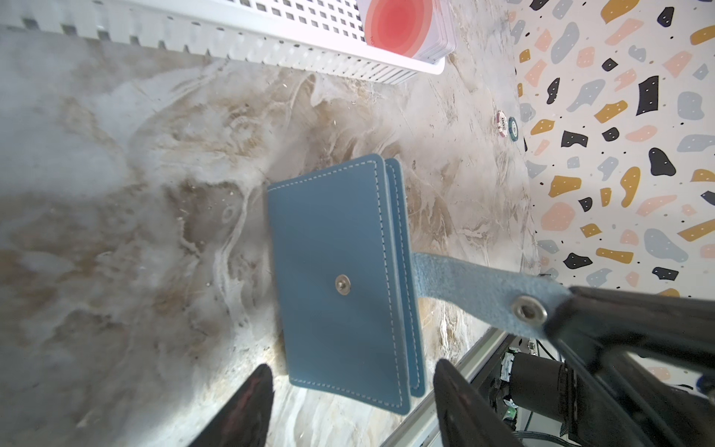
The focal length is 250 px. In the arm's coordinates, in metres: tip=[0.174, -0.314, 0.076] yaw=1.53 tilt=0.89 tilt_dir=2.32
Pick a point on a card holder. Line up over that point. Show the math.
Card holder: pixel (332, 248)
Going straight down, the gripper lands at: (274, 342)
Offset right in the picture ≈ 0.005 m
Offset up in the picture ≈ 0.048 m
Picture right, in the arm's axes = (cos(yaw), sin(yaw)) = (cos(1.53), sin(1.53)) = (0.041, 0.999)
Picture up, in the arm's axes = (-sin(yaw), cos(yaw)) = (-0.999, 0.041)
Move = offset right × picture right + offset up × picture up = 0.005 × (0.041, 0.999) + 0.048 × (-0.999, 0.041) = (-0.048, 0.007) m
New position = tip + move = (0.174, -0.314) + (-0.048, 0.007) = (0.126, -0.307) m
Length of the move = √((-0.048)² + 0.007²) = 0.049 m
Lined up already (within 0.02 m)? 0.049 ≥ 0.02, so no
